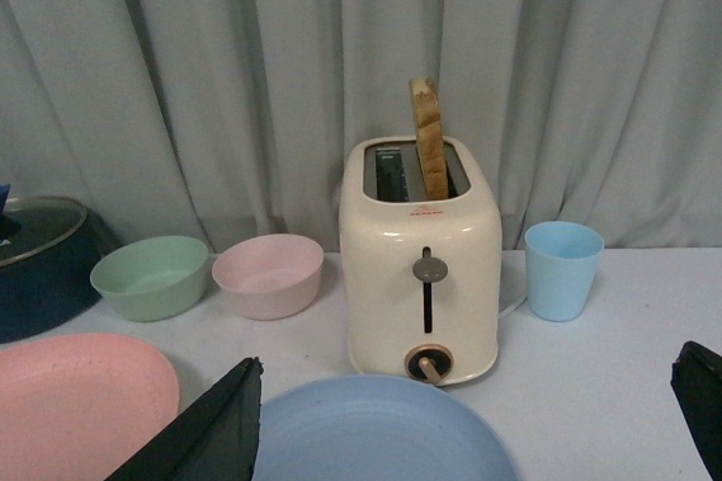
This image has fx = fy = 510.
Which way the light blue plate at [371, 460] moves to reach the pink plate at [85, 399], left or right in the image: left.
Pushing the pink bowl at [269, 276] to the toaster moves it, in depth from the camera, closer
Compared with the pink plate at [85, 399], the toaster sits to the right in the photo.
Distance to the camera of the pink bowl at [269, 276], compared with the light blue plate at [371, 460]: farther.
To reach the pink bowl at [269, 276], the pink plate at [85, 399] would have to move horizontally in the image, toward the right.
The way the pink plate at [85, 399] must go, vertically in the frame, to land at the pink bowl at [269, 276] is up.
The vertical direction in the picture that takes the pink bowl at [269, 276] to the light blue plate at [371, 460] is down.
